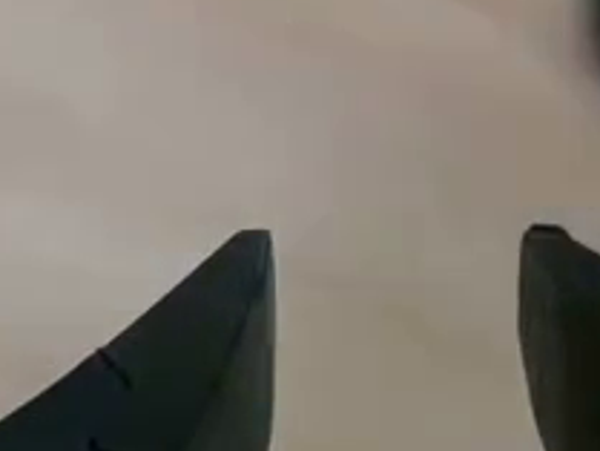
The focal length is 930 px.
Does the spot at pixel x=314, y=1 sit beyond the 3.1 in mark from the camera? Yes
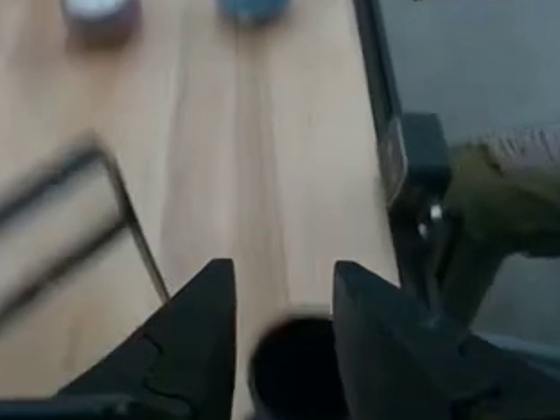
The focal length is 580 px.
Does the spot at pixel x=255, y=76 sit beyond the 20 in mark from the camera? No
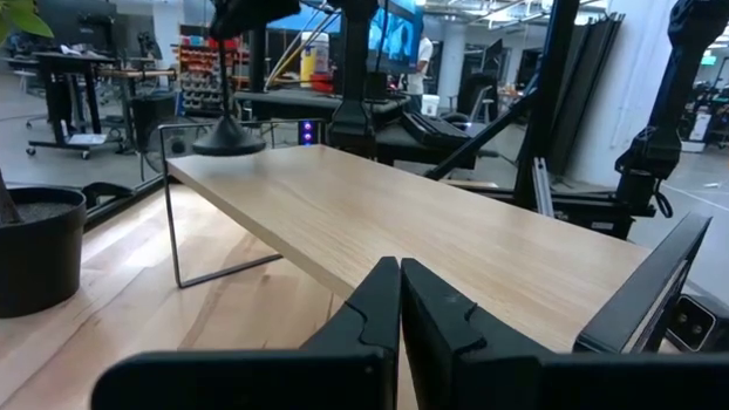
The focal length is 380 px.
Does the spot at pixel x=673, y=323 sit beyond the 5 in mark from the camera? Yes
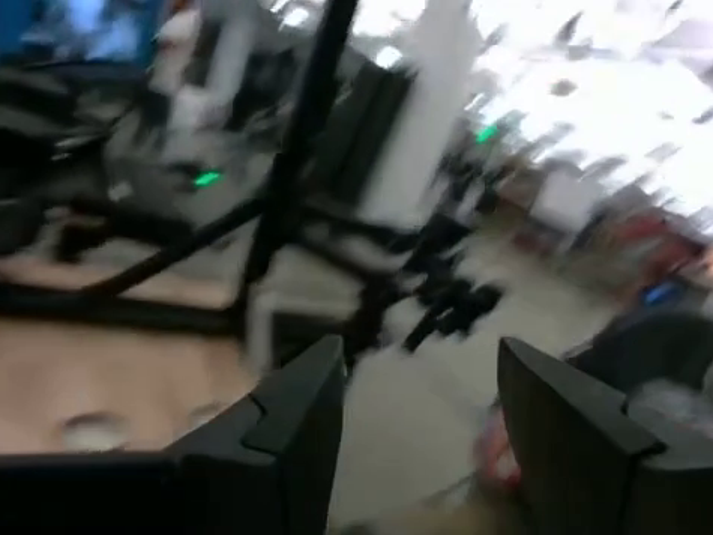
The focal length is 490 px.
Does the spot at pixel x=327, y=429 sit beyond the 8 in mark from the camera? No
